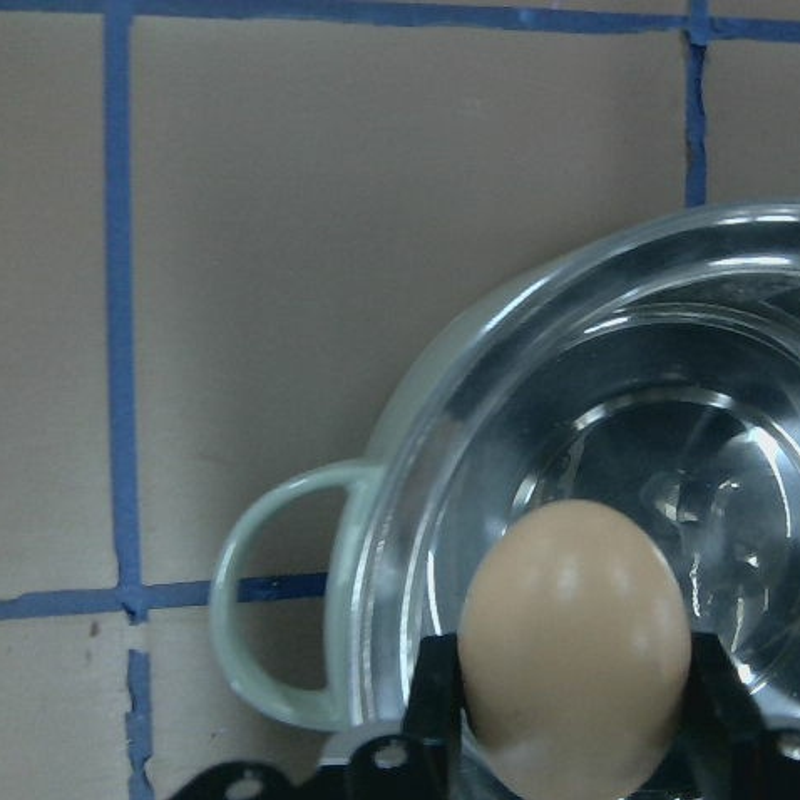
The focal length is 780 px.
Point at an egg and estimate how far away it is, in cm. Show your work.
Location: (573, 623)
Opposite edges: (459, 651), (688, 651)
Size in the image = 688 - 459 = 229 px
Physical size ~ 4.2 cm
Distance = focal length * physical size / size in the image = 780 * 4.2 / 229 = 14.3 cm
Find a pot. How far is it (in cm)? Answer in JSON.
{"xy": [795, 384], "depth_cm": 30.2}
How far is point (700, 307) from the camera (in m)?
0.29
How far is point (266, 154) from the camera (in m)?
0.32
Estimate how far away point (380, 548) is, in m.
0.20
